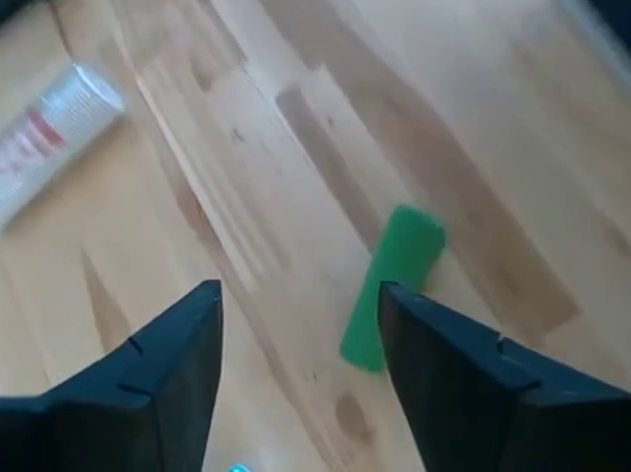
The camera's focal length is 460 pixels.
(1) How far are the gripper fingertips from the green roll at x=402, y=257? Answer in cm. No need to be exact. Number only.
Solution: 18
